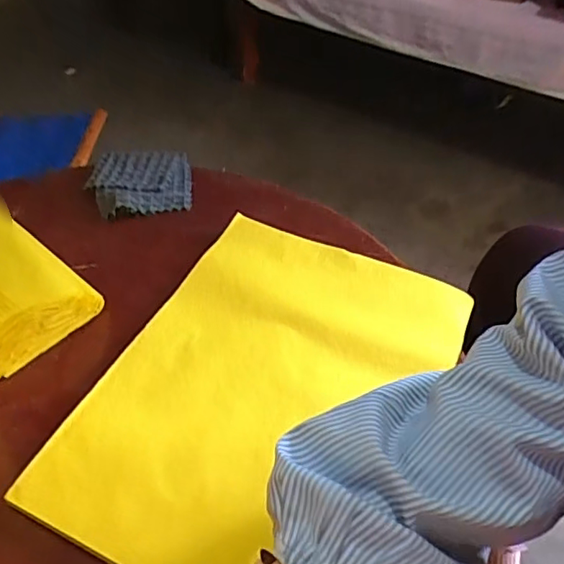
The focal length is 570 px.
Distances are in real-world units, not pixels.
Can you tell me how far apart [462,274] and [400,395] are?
101.9cm

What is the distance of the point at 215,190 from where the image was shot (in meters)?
0.668

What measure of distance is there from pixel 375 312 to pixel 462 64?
1.147 metres

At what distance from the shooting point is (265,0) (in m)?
1.560

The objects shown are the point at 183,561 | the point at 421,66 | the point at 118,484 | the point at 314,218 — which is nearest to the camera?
the point at 183,561

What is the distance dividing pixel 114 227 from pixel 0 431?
0.807 ft

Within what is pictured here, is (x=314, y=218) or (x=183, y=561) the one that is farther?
(x=314, y=218)

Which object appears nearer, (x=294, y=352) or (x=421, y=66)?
(x=294, y=352)

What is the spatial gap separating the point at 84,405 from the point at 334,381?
0.209 metres

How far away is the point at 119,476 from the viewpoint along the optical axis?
426 mm

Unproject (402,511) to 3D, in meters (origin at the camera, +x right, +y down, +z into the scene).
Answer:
(0.063, 0.120, 0.297)

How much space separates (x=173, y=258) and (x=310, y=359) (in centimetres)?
20.9

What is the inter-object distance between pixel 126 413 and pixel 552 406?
1.040ft

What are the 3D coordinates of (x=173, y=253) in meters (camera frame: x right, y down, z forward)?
(-0.120, -0.031, 0.625)

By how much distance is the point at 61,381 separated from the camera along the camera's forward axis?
54.7 centimetres

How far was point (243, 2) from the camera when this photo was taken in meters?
1.587

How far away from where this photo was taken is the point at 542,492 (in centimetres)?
29.6

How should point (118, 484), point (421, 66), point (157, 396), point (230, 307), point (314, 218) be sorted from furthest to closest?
point (421, 66) > point (314, 218) > point (230, 307) > point (157, 396) > point (118, 484)

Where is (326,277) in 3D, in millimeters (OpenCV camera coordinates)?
(44, -5, 568)

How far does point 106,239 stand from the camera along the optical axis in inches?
24.81

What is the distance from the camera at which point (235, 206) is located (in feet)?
2.208

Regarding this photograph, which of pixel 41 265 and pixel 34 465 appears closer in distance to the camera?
pixel 34 465

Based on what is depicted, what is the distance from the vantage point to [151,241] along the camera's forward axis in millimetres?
623
